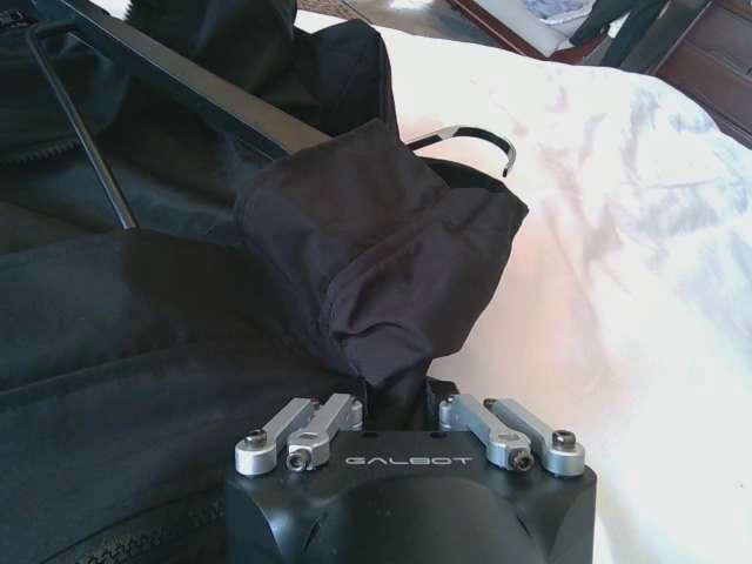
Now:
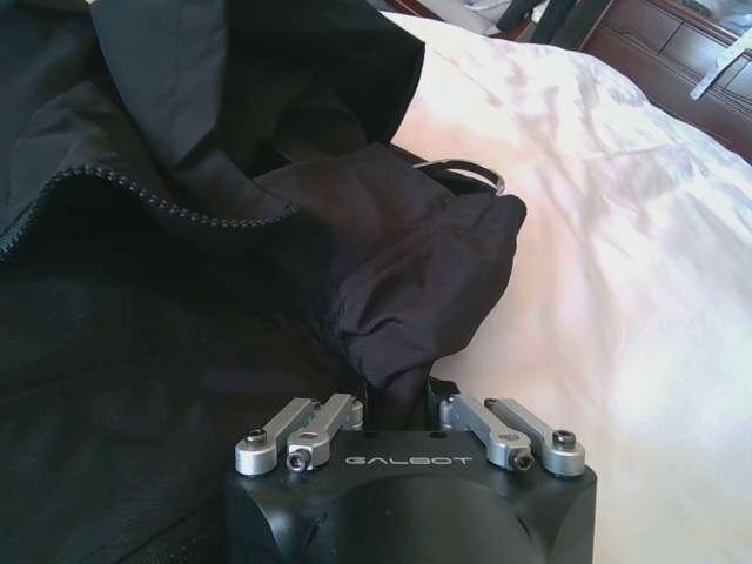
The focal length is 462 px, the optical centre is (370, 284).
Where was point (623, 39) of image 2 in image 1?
[708, 57]
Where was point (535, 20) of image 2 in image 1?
[611, 36]
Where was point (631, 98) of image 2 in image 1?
[696, 124]
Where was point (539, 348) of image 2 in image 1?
[498, 376]
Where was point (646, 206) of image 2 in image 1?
[669, 243]
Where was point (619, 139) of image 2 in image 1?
[661, 171]
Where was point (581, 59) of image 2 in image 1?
[643, 83]
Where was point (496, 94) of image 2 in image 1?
[526, 123]
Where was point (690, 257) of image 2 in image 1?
[702, 300]
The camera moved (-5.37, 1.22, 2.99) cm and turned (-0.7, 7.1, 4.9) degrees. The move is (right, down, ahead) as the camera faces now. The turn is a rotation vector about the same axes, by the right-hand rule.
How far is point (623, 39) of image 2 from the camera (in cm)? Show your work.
In image 1: (708, 57)
Lens distortion: small
Corrected for the turn = (708, 57) rotated by (0.7, -7.1, -4.9) degrees = (610, 43)
Shift in x = 610 - 623 = -13 px
Pixels from centre = 610 - 370 = 240 px
Depth = (focal length * move right - pixels from centre * move ahead) / shift = (462 * (-5.37) - 240 * 2.99) / (-13) = (-2480.94 - 717.6) / (-13) = -3198.54 / (-13) = 246.0 cm
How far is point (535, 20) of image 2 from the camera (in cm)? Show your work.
In image 1: (611, 36)
Lens distortion: small
Corrected for the turn = (611, 36) rotated by (0.7, -7.1, -4.9) degrees = (523, 25)
Shift in x = 523 - 535 = -12 px
Pixels from centre = 523 - 370 = 153 px
Depth = (focal length * move right - pixels from centre * move ahead) / shift = (462 * (-5.37) - 153 * 2.99) / (-12) = (-2480.94 - 457.47) / (-12) = -2938.41 / (-12) = 244.9 cm
